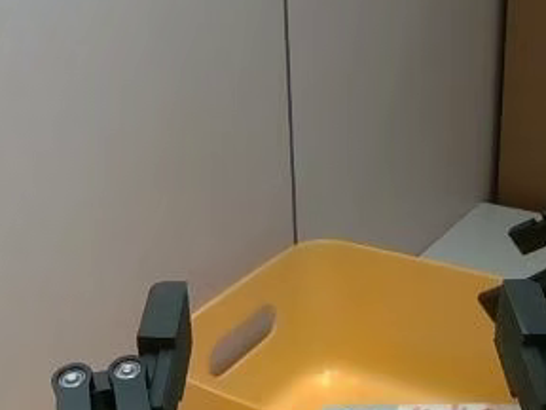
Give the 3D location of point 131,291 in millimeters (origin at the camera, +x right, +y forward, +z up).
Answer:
(-89, 483, -54)

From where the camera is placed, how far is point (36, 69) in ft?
1.293

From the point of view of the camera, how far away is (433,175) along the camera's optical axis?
2.767 feet

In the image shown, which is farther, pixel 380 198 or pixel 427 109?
pixel 427 109

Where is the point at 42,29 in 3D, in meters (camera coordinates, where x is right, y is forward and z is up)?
(-0.119, 0.391, 0.092)

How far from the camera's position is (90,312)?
0.458 metres

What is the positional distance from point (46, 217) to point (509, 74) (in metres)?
0.682

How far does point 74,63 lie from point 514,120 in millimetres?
676

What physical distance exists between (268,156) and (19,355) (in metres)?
0.237

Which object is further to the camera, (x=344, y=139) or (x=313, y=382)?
(x=344, y=139)

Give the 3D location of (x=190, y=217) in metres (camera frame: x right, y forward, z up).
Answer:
(-0.055, 0.516, -0.008)

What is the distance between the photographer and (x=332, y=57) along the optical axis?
2.044 ft

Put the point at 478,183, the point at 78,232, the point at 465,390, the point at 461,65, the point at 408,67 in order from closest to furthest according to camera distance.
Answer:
the point at 78,232 → the point at 465,390 → the point at 408,67 → the point at 461,65 → the point at 478,183

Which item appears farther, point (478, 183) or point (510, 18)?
point (478, 183)

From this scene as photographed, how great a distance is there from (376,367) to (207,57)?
0.951 ft

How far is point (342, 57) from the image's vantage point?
63.4 centimetres

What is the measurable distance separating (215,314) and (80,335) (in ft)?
0.333

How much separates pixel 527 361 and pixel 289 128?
0.441m

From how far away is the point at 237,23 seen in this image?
516 millimetres

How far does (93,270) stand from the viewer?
17.90 inches

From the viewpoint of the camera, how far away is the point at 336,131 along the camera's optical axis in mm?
652

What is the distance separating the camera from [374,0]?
66.0 centimetres

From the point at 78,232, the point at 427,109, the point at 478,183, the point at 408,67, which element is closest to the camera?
the point at 78,232
